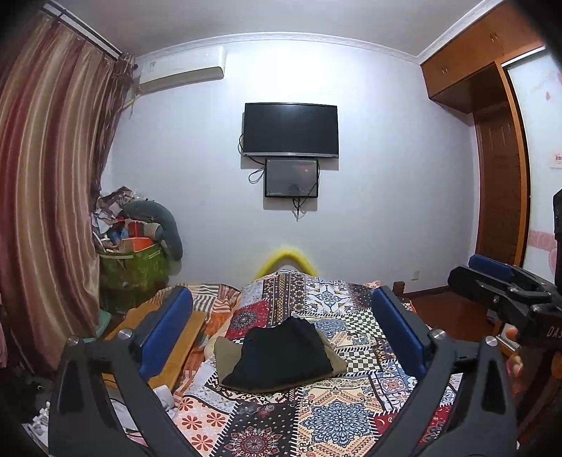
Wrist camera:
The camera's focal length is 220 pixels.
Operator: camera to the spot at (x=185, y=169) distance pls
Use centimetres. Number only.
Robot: 166.3
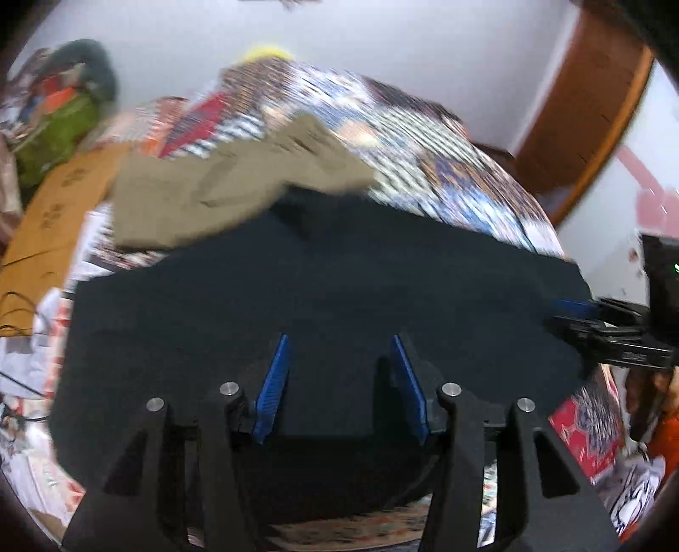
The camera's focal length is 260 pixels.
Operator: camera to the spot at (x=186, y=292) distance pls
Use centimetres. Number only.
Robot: 17.7
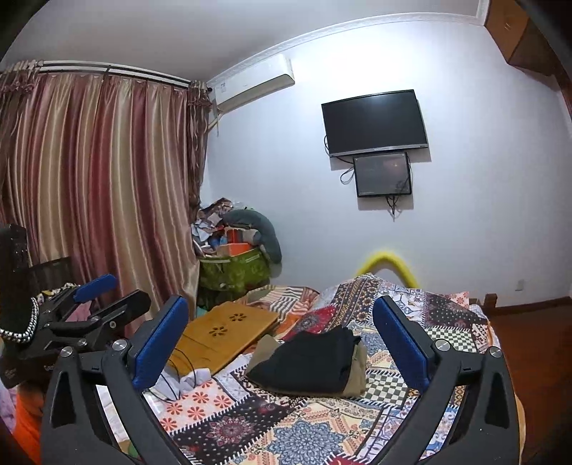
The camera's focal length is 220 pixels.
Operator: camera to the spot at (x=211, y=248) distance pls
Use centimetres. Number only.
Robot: 194.7
